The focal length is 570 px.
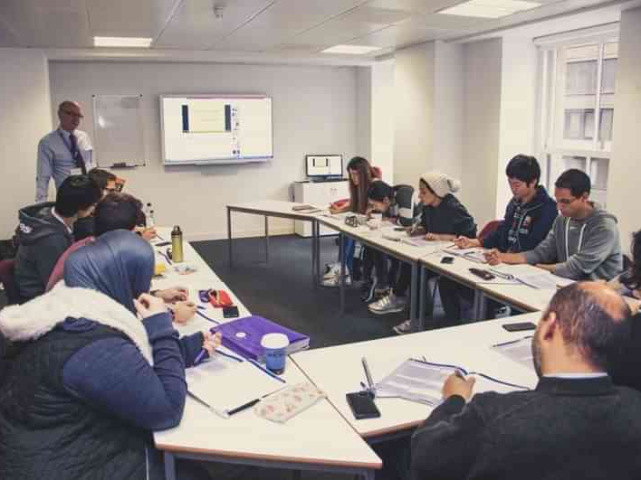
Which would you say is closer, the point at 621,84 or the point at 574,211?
the point at 574,211

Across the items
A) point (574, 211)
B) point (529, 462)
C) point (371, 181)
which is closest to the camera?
point (529, 462)

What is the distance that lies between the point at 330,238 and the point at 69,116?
404 centimetres

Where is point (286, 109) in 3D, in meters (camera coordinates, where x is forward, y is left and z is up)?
(7.82, 0.47, 1.79)

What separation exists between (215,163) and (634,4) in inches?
196

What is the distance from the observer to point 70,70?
263 inches

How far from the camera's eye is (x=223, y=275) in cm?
607

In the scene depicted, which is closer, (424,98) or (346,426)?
(346,426)

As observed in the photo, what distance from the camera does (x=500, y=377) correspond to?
1.99 metres

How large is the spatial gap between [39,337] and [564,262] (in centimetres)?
278

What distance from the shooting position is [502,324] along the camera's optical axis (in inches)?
98.6

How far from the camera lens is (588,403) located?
45.0 inches

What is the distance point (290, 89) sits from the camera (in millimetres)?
7798

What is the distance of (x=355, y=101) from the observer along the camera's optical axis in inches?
323

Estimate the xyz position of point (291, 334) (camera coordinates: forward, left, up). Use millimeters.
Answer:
(2295, 119, -380)

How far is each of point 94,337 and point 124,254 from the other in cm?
34

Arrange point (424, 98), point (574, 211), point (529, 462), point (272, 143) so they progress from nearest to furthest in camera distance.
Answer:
point (529, 462)
point (574, 211)
point (424, 98)
point (272, 143)

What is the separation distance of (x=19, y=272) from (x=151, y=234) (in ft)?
4.95

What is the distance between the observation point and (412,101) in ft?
21.1

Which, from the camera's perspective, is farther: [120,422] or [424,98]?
[424,98]

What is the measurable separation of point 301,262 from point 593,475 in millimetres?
5523

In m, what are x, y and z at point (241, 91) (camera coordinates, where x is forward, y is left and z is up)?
(7.51, 1.05, 1.96)

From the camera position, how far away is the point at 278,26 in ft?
16.4
